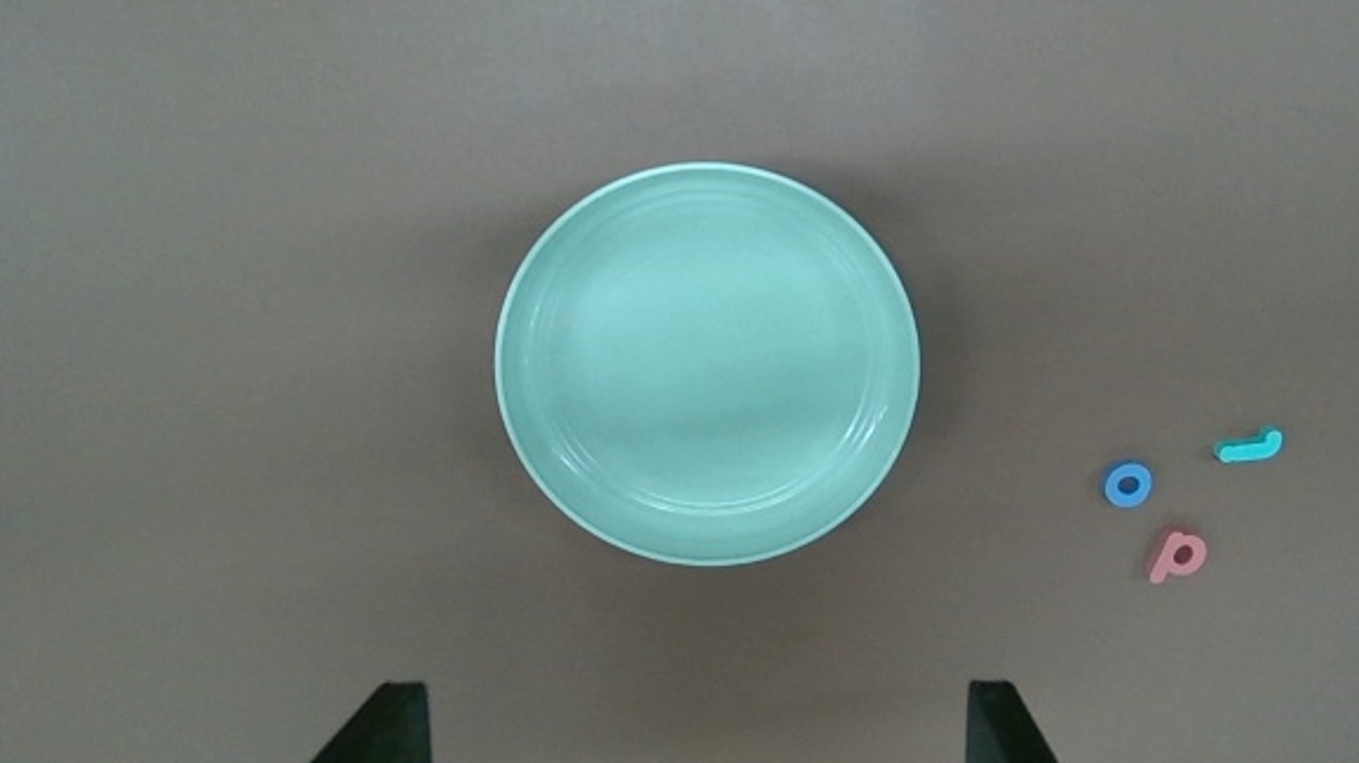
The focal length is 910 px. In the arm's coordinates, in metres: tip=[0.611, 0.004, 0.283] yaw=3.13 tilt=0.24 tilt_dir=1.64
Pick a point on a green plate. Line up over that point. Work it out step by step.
Green plate: at (707, 336)
Where the gripper would land: (723, 294)
Offset right in the image ≈ -0.009 m
Offset up in the image ≈ -0.020 m
Image right, in the arm's axes = (cos(yaw), sin(yaw)) = (cos(3.13), sin(3.13)) = (-1.000, 0.012)
Image up, in the arm's axes = (-sin(yaw), cos(yaw)) = (-0.012, -1.000)
Move = offset right × image right + offset up × image up = -0.009 × (-1.000, 0.012) + (-0.020) × (-0.012, -1.000) = (0.009, 0.020) m
Target = tip + move = (0.611, 0.004) + (0.009, 0.020) = (0.620, 0.024) m
Distance to move = √(0.009² + 0.020²) = 0.022 m
Lined up before the move (within 0.02 m)? 0.022 ≥ 0.02, so no
